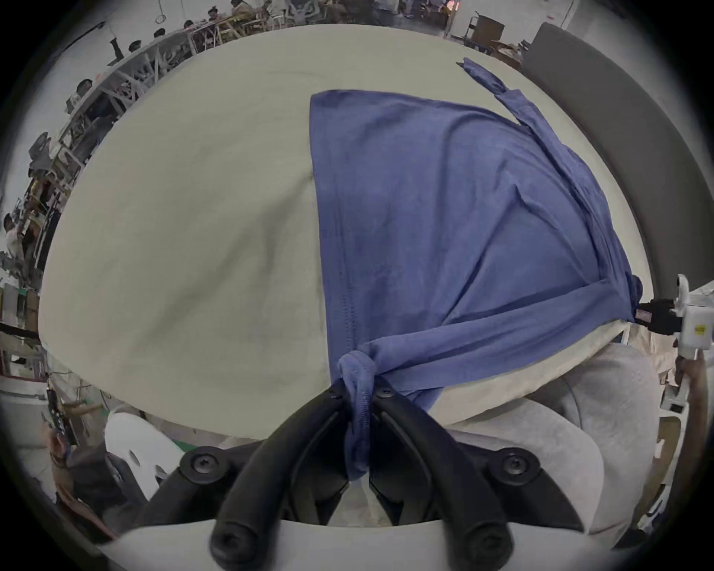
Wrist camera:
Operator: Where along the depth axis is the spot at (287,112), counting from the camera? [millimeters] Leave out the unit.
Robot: 198
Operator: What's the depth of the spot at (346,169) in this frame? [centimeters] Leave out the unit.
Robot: 17.8
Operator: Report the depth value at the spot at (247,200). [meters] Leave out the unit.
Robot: 0.160
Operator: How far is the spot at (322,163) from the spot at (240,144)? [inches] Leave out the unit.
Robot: 4.2
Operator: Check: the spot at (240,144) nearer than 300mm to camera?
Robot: Yes.
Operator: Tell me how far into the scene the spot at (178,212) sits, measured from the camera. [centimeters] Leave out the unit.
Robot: 15.3
